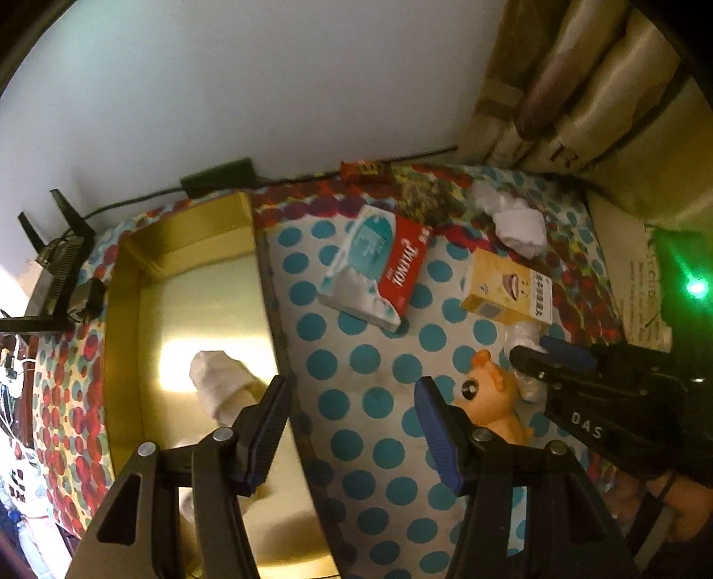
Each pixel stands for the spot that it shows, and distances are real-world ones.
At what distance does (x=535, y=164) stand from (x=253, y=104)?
0.349 meters

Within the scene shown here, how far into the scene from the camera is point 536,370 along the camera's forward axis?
0.503 ft

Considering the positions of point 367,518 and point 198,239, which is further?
point 198,239

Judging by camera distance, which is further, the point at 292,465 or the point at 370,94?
the point at 370,94

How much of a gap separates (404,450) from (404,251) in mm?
158

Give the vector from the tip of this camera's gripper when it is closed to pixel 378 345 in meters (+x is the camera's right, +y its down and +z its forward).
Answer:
(0.017, -0.001, 0.079)

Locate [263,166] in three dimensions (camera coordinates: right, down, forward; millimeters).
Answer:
(-112, -163, 287)

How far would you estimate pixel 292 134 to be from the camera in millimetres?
255

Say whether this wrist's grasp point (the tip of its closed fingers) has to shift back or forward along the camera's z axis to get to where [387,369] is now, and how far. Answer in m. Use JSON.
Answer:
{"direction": "forward", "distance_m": 0.071}

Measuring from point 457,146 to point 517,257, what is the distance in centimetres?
15.2

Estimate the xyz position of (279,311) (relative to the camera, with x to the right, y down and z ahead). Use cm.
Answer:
(-6.2, 0.8, 21.6)

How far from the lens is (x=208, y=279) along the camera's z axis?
0.734ft

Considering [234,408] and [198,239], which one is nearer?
[234,408]

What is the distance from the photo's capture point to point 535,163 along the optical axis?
268mm

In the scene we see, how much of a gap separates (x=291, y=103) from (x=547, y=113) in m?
0.277

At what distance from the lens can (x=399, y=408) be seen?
0.621 feet

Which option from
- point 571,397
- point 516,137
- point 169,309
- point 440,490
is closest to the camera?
point 571,397

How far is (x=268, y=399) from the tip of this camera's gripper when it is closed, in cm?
5.1

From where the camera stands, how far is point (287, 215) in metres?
0.261

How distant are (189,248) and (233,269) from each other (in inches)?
2.48

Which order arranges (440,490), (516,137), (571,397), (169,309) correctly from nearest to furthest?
(571,397) < (440,490) < (169,309) < (516,137)

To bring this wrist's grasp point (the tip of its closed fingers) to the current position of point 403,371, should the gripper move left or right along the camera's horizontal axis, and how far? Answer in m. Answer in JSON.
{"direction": "right", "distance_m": 0.036}

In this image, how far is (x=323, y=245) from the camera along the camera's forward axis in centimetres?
24.7

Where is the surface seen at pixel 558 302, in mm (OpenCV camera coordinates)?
(217, 1, 236)

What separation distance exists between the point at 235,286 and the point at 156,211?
0.613 ft

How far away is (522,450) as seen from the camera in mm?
65

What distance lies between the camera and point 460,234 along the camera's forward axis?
0.862 feet
